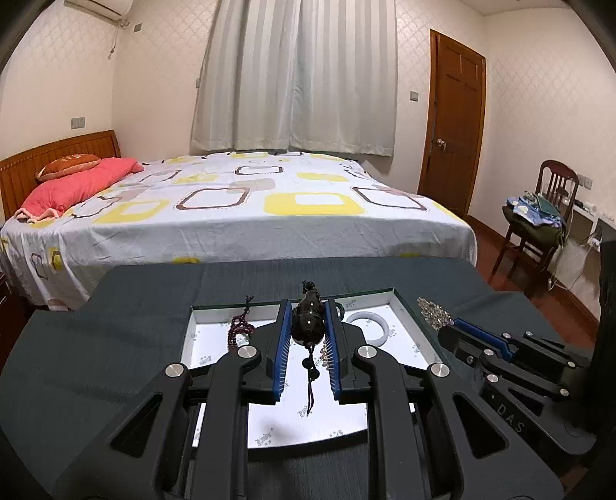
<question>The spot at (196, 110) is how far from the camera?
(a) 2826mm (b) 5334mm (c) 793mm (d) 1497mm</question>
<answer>d</answer>
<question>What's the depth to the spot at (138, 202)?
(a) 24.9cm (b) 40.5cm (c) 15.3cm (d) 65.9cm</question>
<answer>d</answer>
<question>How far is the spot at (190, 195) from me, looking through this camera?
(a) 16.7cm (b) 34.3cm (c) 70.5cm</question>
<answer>c</answer>
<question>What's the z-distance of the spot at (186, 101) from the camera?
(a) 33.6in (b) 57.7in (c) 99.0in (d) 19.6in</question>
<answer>b</answer>
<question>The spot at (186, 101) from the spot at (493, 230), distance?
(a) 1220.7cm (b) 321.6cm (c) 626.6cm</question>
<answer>b</answer>
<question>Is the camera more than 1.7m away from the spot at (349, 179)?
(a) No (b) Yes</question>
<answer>a</answer>
